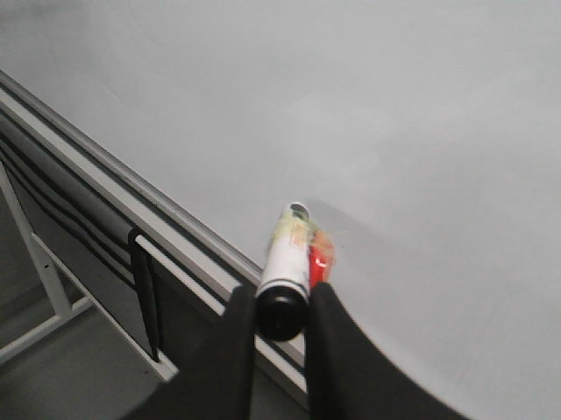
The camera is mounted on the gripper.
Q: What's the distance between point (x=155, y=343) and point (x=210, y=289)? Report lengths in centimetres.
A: 29.8 centimetres
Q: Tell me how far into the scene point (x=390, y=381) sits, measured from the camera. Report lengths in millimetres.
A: 71 millimetres
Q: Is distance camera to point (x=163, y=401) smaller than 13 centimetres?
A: Yep
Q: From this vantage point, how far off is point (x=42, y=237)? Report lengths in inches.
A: 33.7 inches
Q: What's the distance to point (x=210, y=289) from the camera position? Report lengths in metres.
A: 0.443 metres
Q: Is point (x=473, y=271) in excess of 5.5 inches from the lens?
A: Yep
